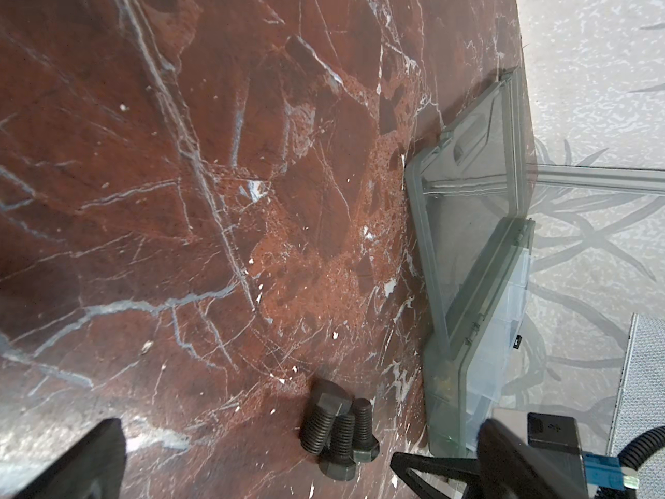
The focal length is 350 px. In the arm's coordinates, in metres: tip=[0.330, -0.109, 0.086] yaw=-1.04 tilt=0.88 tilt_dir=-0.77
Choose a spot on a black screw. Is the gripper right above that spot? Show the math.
Black screw: at (363, 444)
Going straight down, the gripper lands at: (157, 340)
Offset right in the picture ≈ 0.141 m
Offset up in the picture ≈ -0.139 m
Picture right, in the arm's axes = (cos(yaw), sin(yaw)) = (cos(-1.04), sin(-1.04)) = (0.506, -0.862)
Picture up, in the arm's axes = (-sin(yaw), cos(yaw)) = (0.862, 0.506)
Move = offset right × picture right + offset up × picture up = 0.141 × (0.506, -0.862) + (-0.139) × (0.862, 0.506) = (-0.048, -0.192) m
Goal = tip + move = (0.330, -0.109) + (-0.048, -0.192) = (0.282, -0.301) m
Length of the move = √((-0.048)² + (-0.192)²) = 0.198 m
Lined up (within 0.02 m)? 0.198 ≥ 0.02, so no
